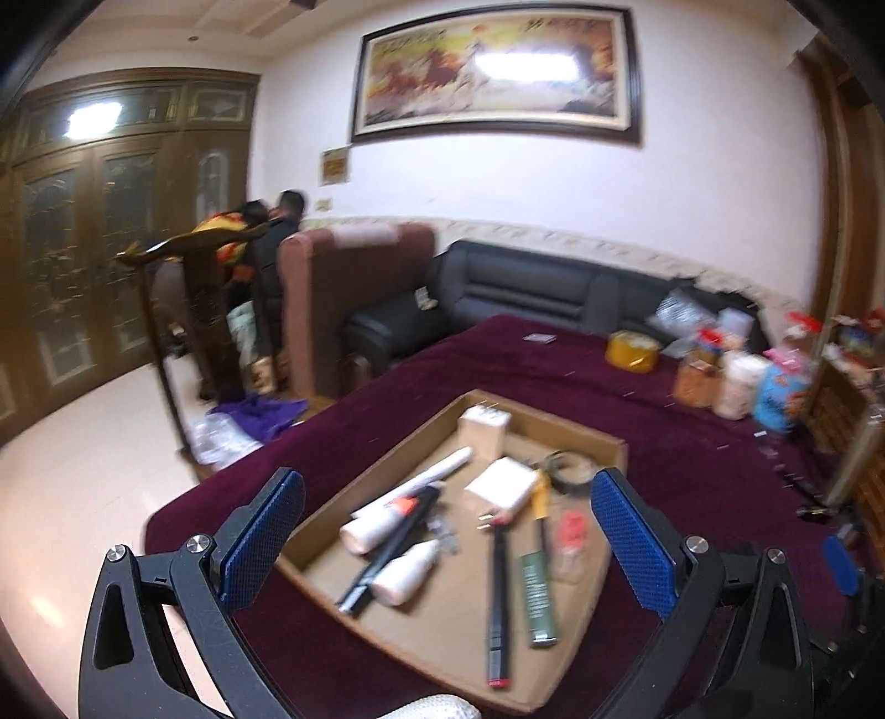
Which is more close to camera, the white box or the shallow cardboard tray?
The white box.

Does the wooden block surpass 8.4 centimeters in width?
No

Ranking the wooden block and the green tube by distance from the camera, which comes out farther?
The wooden block is the more distant one.

